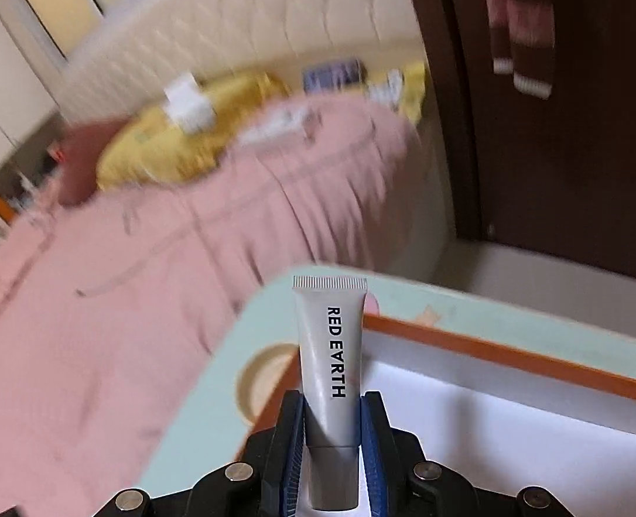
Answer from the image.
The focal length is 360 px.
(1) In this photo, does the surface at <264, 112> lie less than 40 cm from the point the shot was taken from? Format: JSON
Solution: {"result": false}
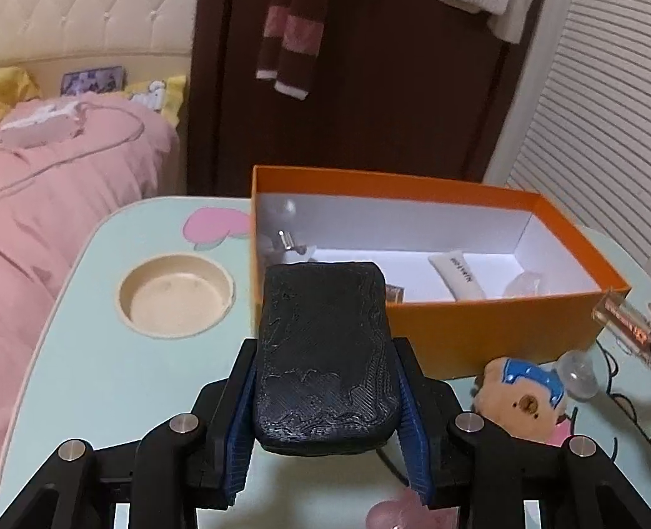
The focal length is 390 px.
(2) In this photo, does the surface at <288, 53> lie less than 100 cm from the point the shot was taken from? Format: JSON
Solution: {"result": true}
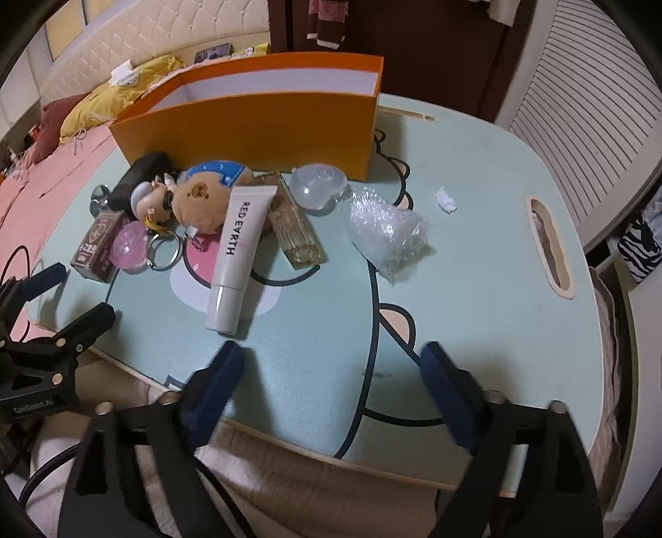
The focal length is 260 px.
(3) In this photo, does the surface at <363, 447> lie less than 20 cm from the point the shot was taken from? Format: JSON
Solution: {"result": true}
